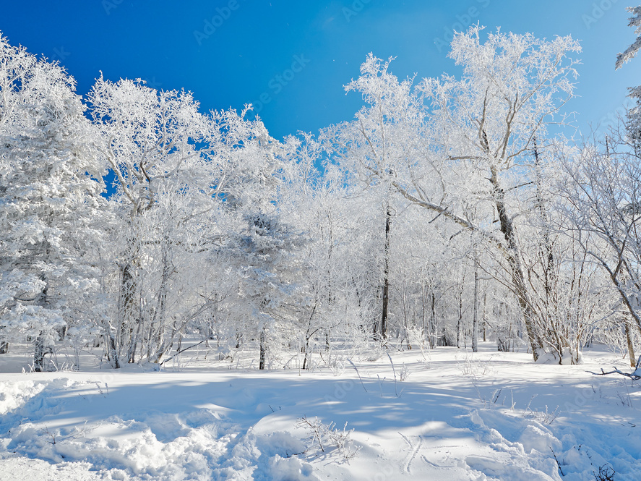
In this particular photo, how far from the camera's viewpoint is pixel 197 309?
1263 centimetres

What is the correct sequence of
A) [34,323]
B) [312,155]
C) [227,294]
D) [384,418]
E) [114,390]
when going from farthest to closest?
[312,155] → [227,294] → [34,323] → [114,390] → [384,418]

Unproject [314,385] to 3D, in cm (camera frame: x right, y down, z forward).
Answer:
(-9, 204, 487)

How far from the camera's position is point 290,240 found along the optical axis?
1251 cm

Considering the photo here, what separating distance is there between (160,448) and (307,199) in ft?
54.6

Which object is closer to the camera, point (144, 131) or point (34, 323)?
point (34, 323)

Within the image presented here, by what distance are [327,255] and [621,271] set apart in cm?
867

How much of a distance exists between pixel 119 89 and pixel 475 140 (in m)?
13.3

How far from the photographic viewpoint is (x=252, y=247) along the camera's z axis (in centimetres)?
1239

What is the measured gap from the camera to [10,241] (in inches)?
384

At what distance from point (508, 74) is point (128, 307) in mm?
13408

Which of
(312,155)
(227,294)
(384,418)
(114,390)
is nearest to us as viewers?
(384,418)

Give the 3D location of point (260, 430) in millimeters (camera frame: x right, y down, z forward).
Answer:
(-560, 1765, 3183)

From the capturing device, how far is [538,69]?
1071 cm

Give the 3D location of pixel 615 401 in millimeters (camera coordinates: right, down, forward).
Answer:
(3800, 2070, 4575)

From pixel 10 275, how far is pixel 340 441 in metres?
10.9

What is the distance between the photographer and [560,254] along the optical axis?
896 cm

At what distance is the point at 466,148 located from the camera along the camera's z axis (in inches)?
458

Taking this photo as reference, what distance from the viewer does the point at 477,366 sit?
25.0 feet

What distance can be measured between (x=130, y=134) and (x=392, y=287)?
2090 cm

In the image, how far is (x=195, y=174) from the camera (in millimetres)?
14224

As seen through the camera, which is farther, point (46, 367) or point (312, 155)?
point (312, 155)
